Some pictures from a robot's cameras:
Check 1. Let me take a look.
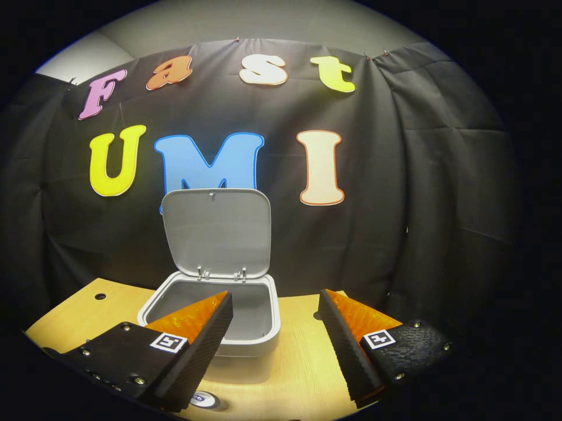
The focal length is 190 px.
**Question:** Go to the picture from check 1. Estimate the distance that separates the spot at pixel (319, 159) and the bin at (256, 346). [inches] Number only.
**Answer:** 22.9

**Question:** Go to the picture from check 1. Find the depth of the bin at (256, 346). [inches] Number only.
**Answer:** 6.5

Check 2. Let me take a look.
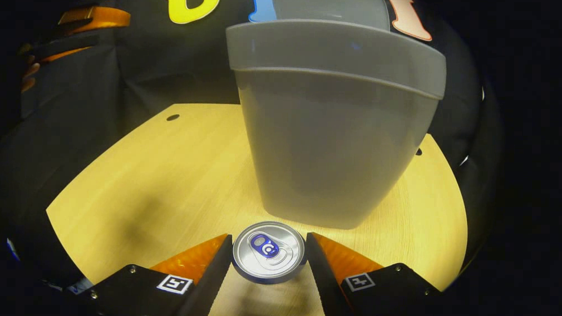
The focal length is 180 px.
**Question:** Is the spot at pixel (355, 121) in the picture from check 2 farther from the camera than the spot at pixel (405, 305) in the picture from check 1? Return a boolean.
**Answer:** False

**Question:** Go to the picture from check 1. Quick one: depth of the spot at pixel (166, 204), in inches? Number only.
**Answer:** 10.9

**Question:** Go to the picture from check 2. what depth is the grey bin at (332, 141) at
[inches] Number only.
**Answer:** 5.3

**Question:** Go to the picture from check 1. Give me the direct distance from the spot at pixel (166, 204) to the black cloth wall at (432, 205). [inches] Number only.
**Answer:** 32.5

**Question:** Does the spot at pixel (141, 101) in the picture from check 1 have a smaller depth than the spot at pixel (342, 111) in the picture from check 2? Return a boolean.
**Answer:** False

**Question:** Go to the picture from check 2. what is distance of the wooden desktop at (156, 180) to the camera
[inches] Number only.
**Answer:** 12.2

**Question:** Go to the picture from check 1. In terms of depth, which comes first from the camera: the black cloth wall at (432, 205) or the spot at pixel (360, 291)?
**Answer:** black cloth wall at (432, 205)

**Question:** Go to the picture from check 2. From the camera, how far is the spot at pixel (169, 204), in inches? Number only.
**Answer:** 10.6

